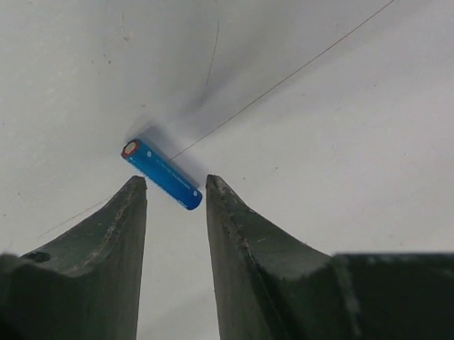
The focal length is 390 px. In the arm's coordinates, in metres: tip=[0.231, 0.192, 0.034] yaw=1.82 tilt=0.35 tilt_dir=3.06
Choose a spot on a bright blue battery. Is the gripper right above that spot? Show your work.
Bright blue battery: at (140, 155)
Going straight down, the gripper lands at: (169, 146)
Error right in the image: about -0.012 m
Error up in the image: about 0.001 m
Image right, in the arm's axes = (cos(yaw), sin(yaw)) = (cos(1.82), sin(1.82)) = (-0.247, 0.969)
Image up, in the arm's axes = (-sin(yaw), cos(yaw)) = (-0.969, -0.247)
Move = error right * image right + error up * image up = -0.012 * (-0.247, 0.969) + 0.001 * (-0.969, -0.247) = (0.002, -0.012) m
Target = tip + move = (0.231, 0.192) + (0.002, -0.012) = (0.233, 0.180) m
Length of the move = sqrt(0.002^2 + (-0.012)^2) = 0.012 m
Lined up (within 0.02 m)? 0.012 < 0.02, so yes
